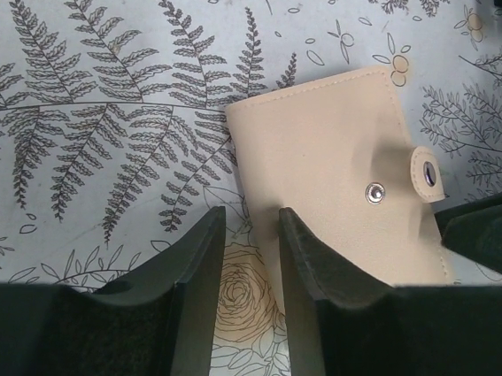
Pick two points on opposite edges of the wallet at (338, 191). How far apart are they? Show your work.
Physical size ≈ 7.7 cm
Opposite edges: (250, 212), (438, 168)
Size in the image = sqrt((438 - 250)^2 + (212 - 168)^2) = 193 px
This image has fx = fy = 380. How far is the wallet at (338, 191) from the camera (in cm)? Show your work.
Depth = focal length * physical size / size in the image = 380 * 7.7 / 193 = 15.2 cm
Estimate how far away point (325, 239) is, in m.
0.153
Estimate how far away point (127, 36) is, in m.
0.147
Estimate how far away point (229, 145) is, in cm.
15.7
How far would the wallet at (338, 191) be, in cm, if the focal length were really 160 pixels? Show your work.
Depth = focal length * physical size / size in the image = 160 * 7.7 / 193 = 6.4 cm
